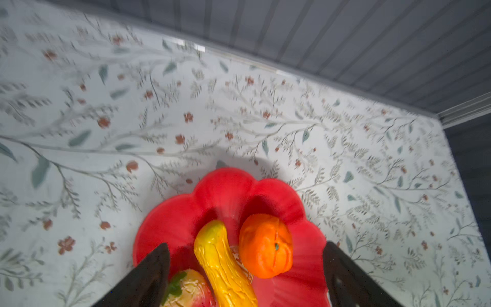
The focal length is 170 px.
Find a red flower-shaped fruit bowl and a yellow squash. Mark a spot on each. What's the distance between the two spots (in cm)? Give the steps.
Red flower-shaped fruit bowl: pixel (229, 196), depth ≈ 24.2 cm
Yellow squash: pixel (232, 289), depth ≈ 19.8 cm
Difference across the image ≈ 9.0 cm
Depth difference = 24.2 - 19.8 = 4.4 cm
Distance = sqrt(difference across the image^2 + depth difference^2) = sqrt(9.0^2 + 4.4^2) = 10.0 cm
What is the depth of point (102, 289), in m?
0.197
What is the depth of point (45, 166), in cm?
21.5
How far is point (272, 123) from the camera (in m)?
0.336
